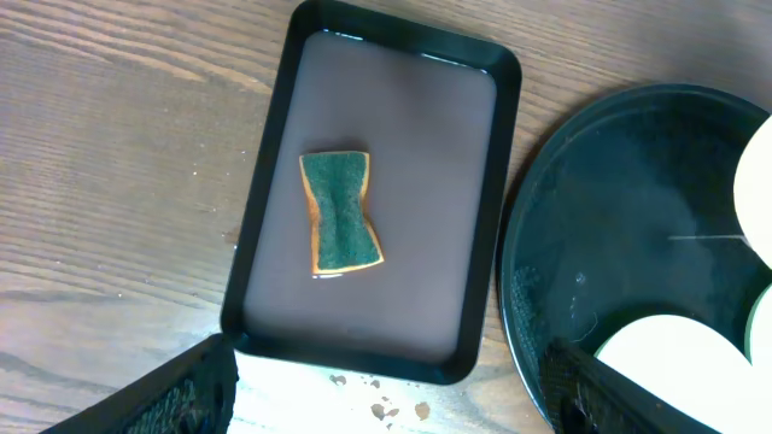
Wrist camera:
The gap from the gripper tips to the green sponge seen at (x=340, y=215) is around 20.9 cm.
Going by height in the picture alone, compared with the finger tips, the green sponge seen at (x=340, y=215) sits higher.
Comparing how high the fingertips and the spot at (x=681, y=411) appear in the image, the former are higher.
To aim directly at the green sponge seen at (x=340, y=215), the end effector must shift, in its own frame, down.
